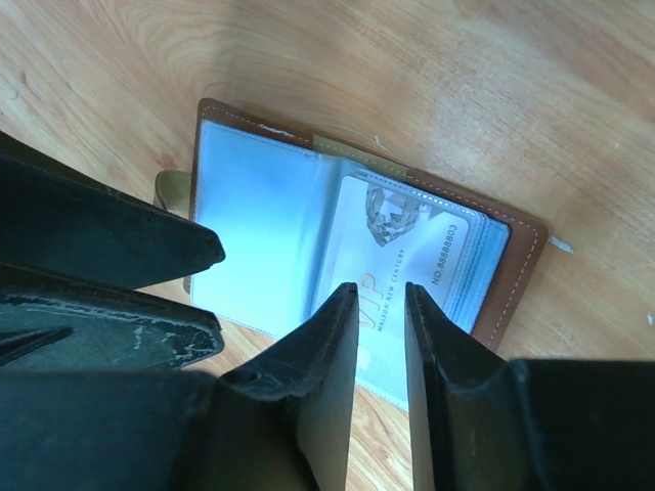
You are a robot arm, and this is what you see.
In the photo, does the pale credit card at [398, 237] appear to the left of the hand? no
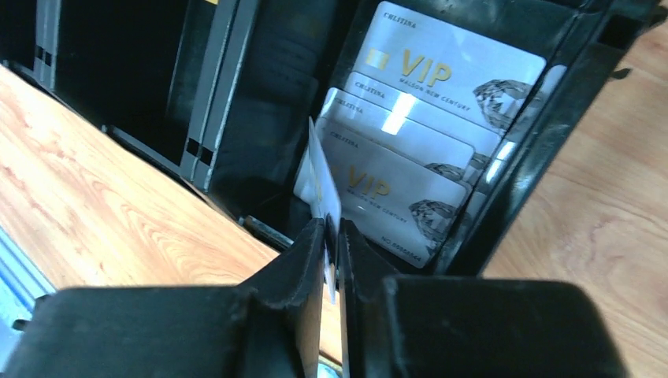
In the photo, does the pocketed card at [469, 74] appear to the left of the hand? no
